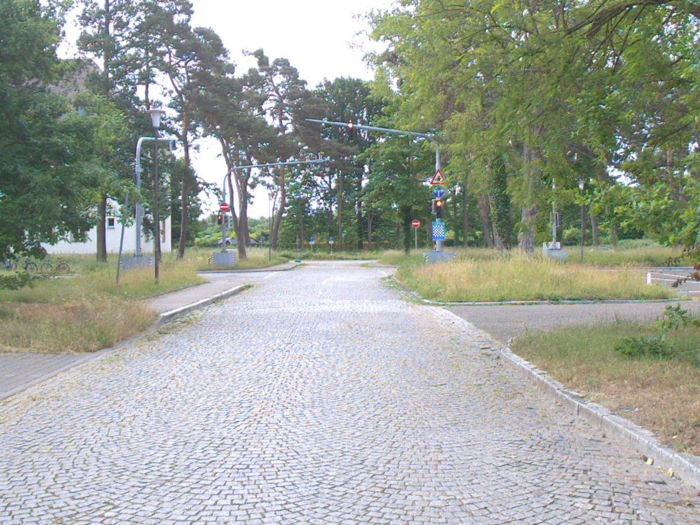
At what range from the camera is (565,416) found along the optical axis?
864cm

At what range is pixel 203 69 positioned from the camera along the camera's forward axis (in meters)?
59.8

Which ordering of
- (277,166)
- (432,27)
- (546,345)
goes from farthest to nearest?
(277,166)
(432,27)
(546,345)

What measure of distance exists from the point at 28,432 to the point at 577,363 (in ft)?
19.5

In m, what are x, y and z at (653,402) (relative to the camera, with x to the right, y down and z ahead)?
(2.73, 1.21, 8.12)

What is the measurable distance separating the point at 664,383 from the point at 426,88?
5.69 metres

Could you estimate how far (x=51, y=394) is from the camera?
1045 cm

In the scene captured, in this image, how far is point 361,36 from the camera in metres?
14.3

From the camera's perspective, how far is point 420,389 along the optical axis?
9.90m

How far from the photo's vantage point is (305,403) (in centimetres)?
896

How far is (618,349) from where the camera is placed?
10541 millimetres

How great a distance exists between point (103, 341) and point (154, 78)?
4416cm

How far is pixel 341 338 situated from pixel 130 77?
156ft

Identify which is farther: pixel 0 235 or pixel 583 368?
pixel 0 235

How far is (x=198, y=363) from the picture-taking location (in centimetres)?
1232

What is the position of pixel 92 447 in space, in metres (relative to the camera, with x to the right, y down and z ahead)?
(-2.04, 1.41, 7.28)

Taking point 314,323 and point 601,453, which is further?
point 314,323

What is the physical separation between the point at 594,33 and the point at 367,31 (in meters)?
3.67

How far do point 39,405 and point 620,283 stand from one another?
61.3 ft

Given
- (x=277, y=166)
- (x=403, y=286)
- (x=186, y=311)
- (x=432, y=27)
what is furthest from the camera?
(x=277, y=166)

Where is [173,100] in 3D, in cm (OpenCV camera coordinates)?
(-1140, -997, 5864)

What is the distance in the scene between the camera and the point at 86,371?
12.4 metres
